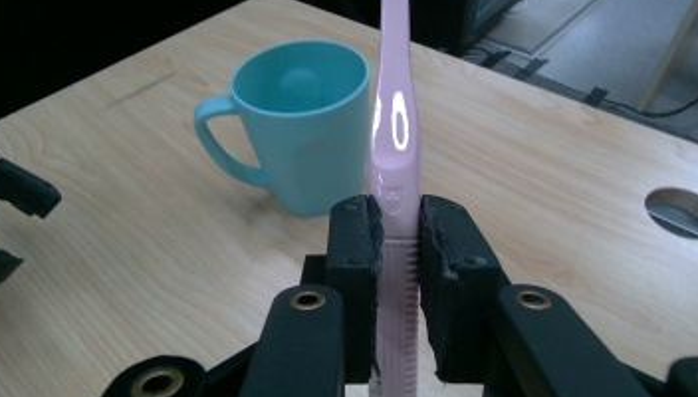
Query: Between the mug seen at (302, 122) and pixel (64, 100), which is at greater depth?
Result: Pixel (64, 100)
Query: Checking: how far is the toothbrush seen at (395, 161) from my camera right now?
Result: 0.094 m
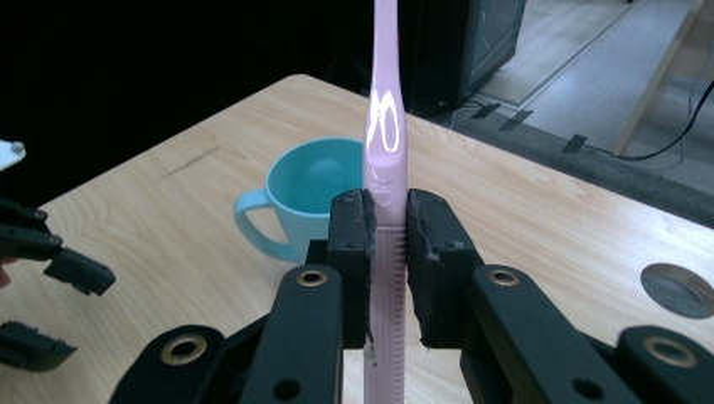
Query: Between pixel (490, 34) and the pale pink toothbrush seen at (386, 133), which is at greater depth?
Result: Pixel (490, 34)
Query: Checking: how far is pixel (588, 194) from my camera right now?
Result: 0.364 m
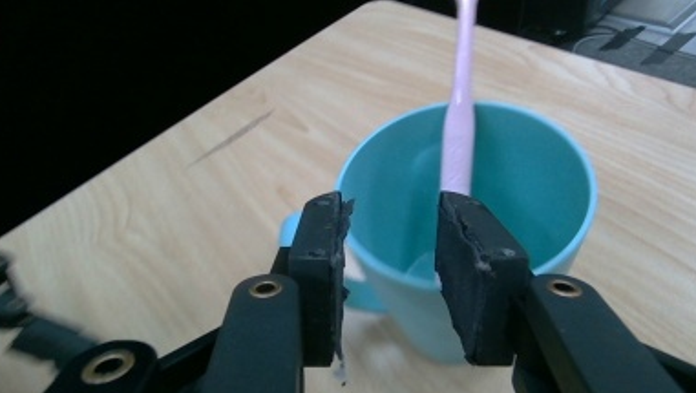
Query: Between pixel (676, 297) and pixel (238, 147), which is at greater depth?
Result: Pixel (238, 147)
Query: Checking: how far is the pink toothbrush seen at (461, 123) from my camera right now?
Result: 0.162 m
